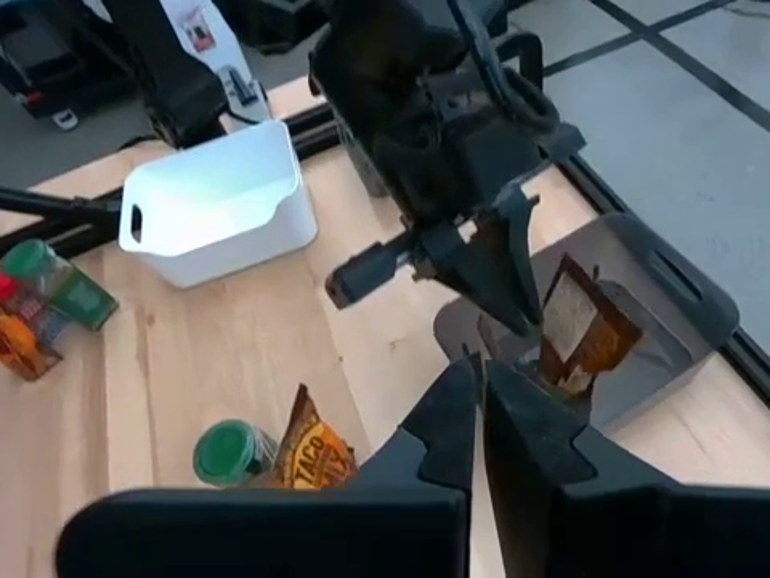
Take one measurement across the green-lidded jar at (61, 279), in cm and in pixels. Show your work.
Real span ~ 4.1 cm
Opposite edges: (48, 299), (72, 265)
Apparent span = sqrt((72 - 48)**2 + (299 - 265)**2) = 42 px
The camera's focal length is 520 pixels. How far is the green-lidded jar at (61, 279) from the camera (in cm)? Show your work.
Depth = focal length * real span / apparent span = 520 * 4.1 / 42 = 50.8 cm
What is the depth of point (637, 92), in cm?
190.8
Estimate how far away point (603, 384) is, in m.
0.44
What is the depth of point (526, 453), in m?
0.07
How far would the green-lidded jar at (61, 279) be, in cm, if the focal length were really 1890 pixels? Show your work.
Depth = focal length * real span / apparent span = 1890 * 4.1 / 42 = 184.5 cm
